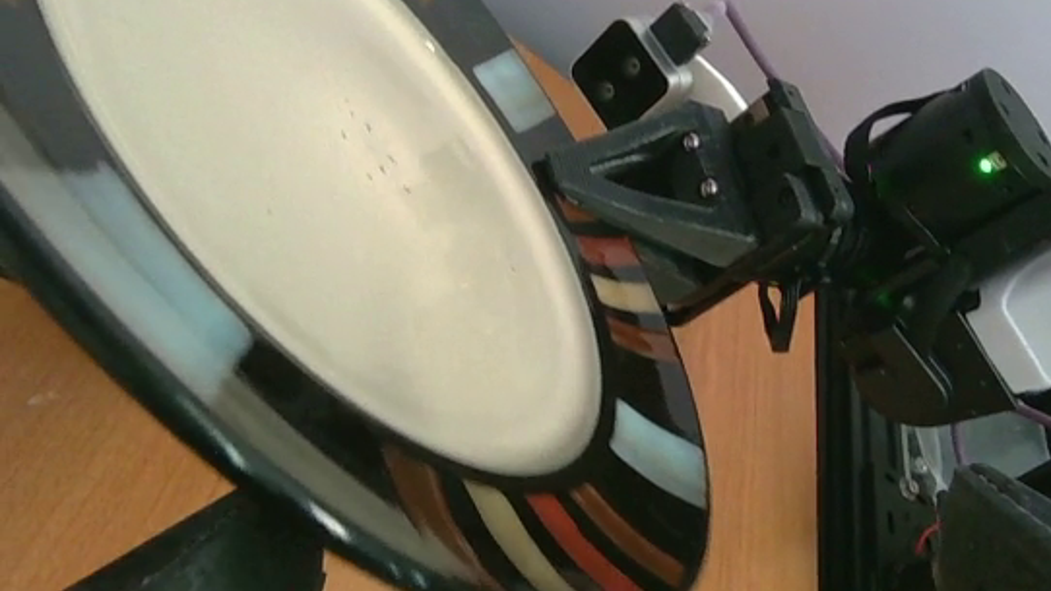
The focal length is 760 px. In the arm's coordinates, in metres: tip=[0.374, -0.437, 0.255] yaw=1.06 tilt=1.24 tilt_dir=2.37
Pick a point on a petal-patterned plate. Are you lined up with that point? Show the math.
Petal-patterned plate: pixel (578, 545)
Spot straight below the gripper: (518, 567)
Gap right in the picture ≈ 0.021 m
Gap up in the picture ≈ 0.013 m
Picture right, in the arm's axes = (cos(yaw), sin(yaw)) = (cos(1.06), sin(1.06)) = (0.489, 0.872)
Picture up, in the arm's axes = (-sin(yaw), cos(yaw)) = (-0.872, 0.489)
Move = gap right × picture right + gap up × picture up = 0.021 × (0.489, 0.872) + 0.013 × (-0.872, 0.489) = (-0.001, 0.025) m
New position = tip + move = (0.374, -0.437) + (-0.001, 0.025) = (0.373, -0.412) m
Distance to move = √((-0.001)² + 0.025²) = 0.025 m
Lined up (within 0.02 m)? 0.025 ≥ 0.02, so no
